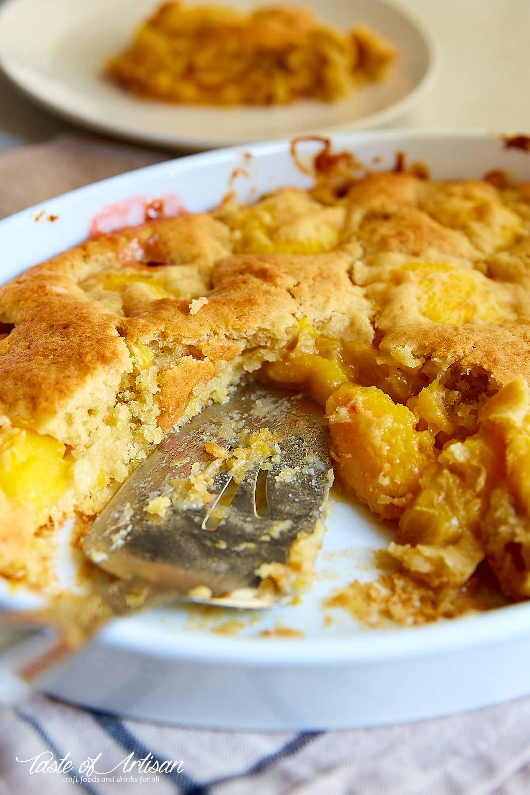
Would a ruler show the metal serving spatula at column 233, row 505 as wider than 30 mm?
Yes

